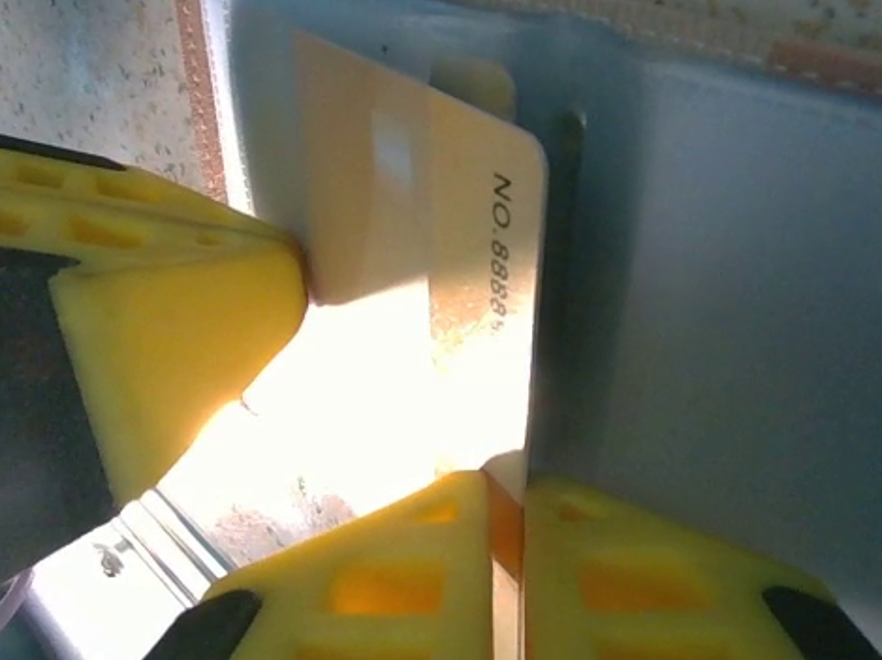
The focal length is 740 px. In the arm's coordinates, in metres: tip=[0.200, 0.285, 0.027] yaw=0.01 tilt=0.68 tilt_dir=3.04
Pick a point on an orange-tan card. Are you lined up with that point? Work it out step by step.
Orange-tan card: pixel (403, 196)
Where the gripper would land, going straight down: (566, 459)
Error right in the picture: about -0.024 m
Error up in the picture: about 0.035 m
Picture right, in the arm's axes = (cos(yaw), sin(yaw)) = (cos(0.01), sin(0.01)) = (1.000, 0.010)
Picture up, in the arm's axes = (-sin(yaw), cos(yaw)) = (-0.010, 1.000)
Move = error right * picture right + error up * picture up = -0.024 * (1.000, 0.010) + 0.035 * (-0.010, 1.000) = (-0.024, 0.035) m
Target = tip + move = (0.200, 0.285) + (-0.024, 0.035) = (0.176, 0.320) m
Length of the move = sqrt((-0.024)^2 + 0.035^2) = 0.042 m
Lined up (within 0.02 m)? 0.042 >= 0.02, so no
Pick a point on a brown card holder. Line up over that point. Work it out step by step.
Brown card holder: pixel (796, 346)
Where the gripper would land, going straight down: (566, 459)
Error right in the picture: about 0.028 m
Error up in the picture: about 0.029 m
Picture right, in the arm's axes = (cos(yaw), sin(yaw)) = (cos(0.01), sin(0.01)) = (1.000, 0.010)
Picture up, in the arm's axes = (-sin(yaw), cos(yaw)) = (-0.010, 1.000)
Move = error right * picture right + error up * picture up = 0.028 * (1.000, 0.010) + 0.029 * (-0.010, 1.000) = (0.028, 0.029) m
Target = tip + move = (0.200, 0.285) + (0.028, 0.029) = (0.228, 0.314) m
Length of the move = sqrt(0.028^2 + 0.029^2) = 0.040 m
Lined up before the move (within 0.02 m)? 0.040 >= 0.02, so no
